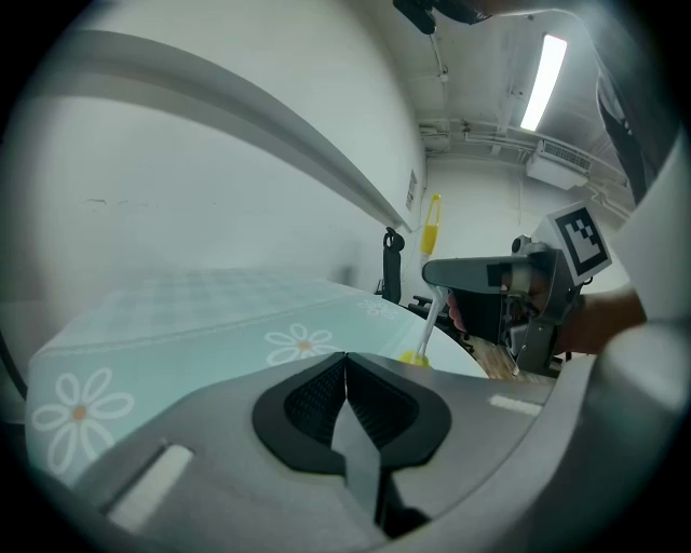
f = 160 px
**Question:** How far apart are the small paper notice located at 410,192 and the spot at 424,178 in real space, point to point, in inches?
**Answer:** 38

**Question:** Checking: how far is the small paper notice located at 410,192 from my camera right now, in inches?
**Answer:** 87

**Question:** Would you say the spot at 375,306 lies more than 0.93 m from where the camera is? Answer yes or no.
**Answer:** no

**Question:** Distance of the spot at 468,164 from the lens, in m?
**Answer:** 2.27

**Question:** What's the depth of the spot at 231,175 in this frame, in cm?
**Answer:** 57

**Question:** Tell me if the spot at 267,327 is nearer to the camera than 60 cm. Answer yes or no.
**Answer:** yes

